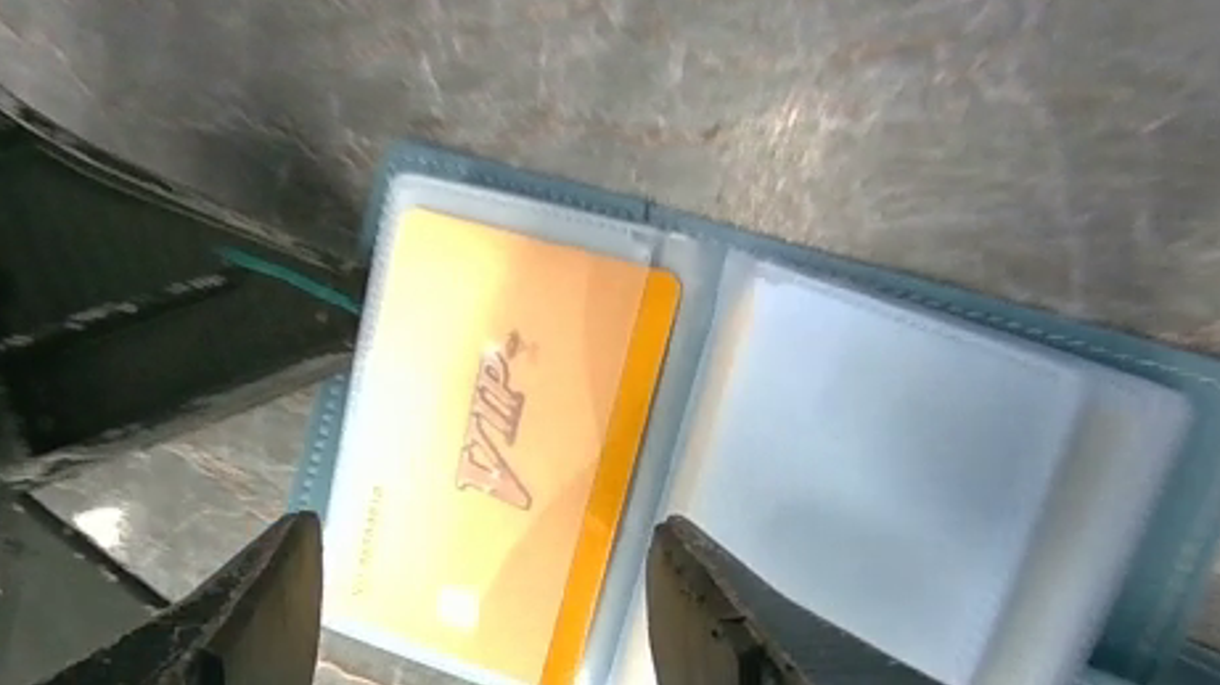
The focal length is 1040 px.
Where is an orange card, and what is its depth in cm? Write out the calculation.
Position in the image: (514, 347)
Opposite edges: (433, 649), (542, 243)
Span in pixels = √((542 - 433)² + (649 - 243)²) = 420 px
Physical span ≈ 8.3 cm
Distance = focal length × physical span / span in pixels = 1040 × 8.3 / 420 = 20.6 cm
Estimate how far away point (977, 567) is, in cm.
14.7
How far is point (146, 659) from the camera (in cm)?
9.4
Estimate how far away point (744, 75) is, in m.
0.179
